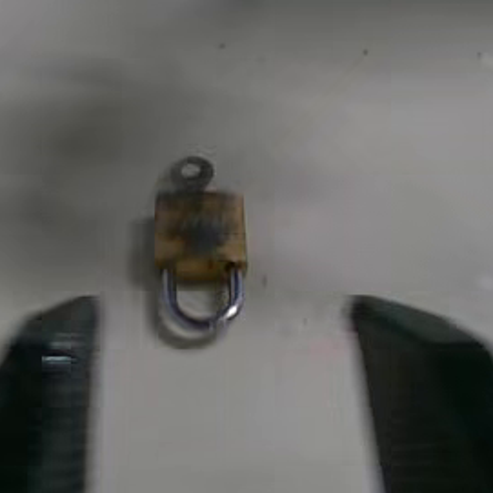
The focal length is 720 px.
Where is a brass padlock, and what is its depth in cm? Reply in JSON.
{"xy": [201, 230], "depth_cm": 17.7}
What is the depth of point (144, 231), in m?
0.191
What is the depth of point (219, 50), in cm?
24.0
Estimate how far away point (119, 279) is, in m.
0.182
